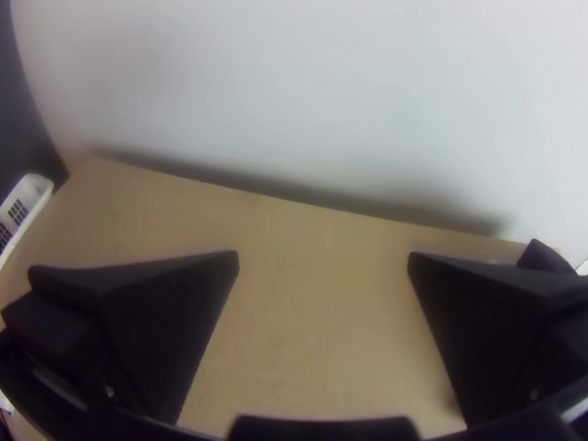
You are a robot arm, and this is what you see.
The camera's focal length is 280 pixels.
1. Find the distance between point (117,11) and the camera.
Point (117,11) sits about 17.0 inches away.
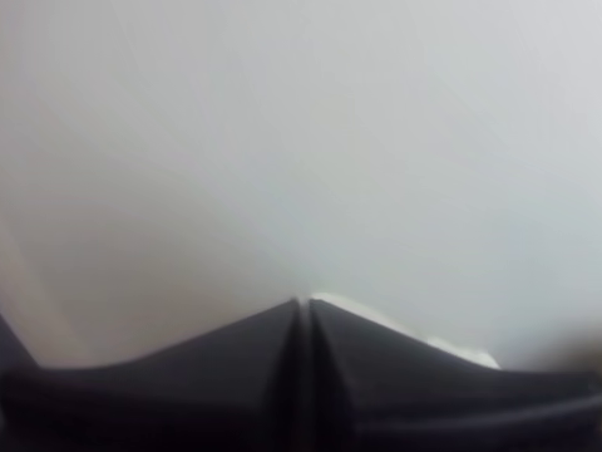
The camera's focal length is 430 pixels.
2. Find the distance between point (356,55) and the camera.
Point (356,55) sits about 21.5 inches away.
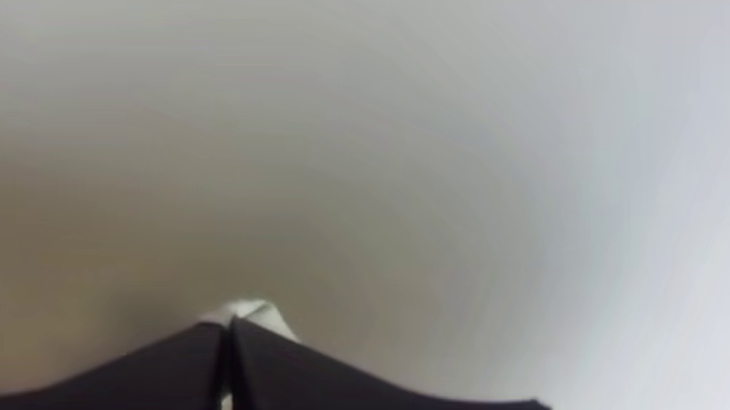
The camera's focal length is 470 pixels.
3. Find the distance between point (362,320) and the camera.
Point (362,320) sits about 17.5 inches away.
